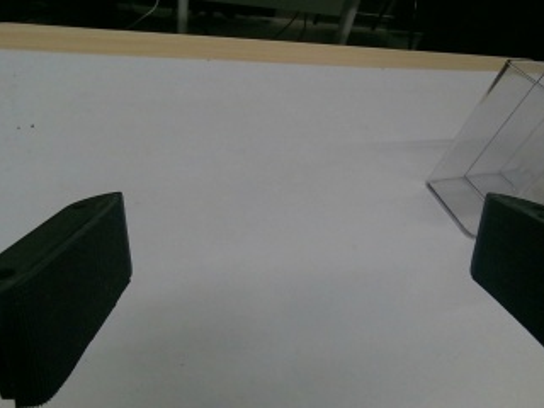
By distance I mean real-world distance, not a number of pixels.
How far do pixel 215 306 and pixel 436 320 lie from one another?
12.3 centimetres

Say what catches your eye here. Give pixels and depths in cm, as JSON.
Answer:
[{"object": "box", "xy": [538, 135], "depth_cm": 20.3}]

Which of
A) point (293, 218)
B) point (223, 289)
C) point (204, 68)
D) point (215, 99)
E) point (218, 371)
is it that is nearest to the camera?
point (218, 371)

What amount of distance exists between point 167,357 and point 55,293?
0.111m

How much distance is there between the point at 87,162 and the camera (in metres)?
0.234

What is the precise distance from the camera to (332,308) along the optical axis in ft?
0.646

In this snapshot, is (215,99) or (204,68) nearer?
(215,99)

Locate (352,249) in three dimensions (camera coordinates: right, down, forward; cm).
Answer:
(5.0, 2.8, 22.8)

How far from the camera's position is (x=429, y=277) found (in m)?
0.224

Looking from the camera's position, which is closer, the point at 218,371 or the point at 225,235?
the point at 218,371

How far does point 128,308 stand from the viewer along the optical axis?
0.176 meters

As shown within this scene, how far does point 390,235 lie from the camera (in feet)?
0.794

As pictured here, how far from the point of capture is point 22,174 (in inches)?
8.58

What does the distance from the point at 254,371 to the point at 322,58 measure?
15.30 inches

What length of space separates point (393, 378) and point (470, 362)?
0.154ft

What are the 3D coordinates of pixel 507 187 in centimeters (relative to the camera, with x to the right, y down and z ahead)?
(14.7, -1.0, 22.6)

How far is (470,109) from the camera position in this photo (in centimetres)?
39.3

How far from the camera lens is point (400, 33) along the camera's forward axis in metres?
2.348
